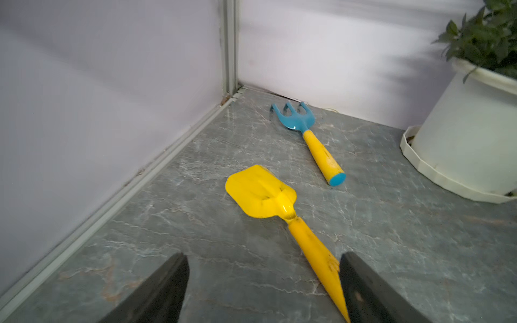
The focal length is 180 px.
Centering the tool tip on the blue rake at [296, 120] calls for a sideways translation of 2.6 in right.
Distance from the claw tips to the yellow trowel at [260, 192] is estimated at 4.5 in.
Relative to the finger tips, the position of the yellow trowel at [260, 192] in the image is higher.
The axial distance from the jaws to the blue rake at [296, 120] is 10.3 in.
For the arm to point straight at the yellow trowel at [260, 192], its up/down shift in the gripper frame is 1.5 in down.
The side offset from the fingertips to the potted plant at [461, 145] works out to 10.6 in right.
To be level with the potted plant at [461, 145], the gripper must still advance 6.3 in.
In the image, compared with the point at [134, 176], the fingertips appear lower.
